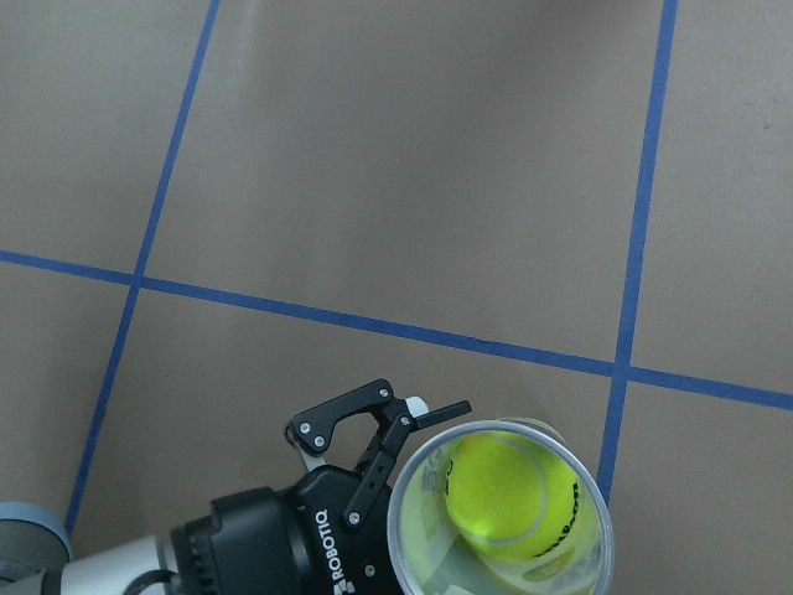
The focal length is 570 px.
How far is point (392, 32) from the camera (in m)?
0.48
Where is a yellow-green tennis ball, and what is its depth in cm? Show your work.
Pixel: (511, 490)
Edge pixels: (446, 497), (578, 497)
Size in pixels = 578 - 446 = 132 px
True size: about 6.3 cm
Depth = focal length * true size / size in pixels = 570 * 6.3 / 132 = 27.2 cm
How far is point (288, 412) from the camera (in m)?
0.44
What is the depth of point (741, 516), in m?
0.36
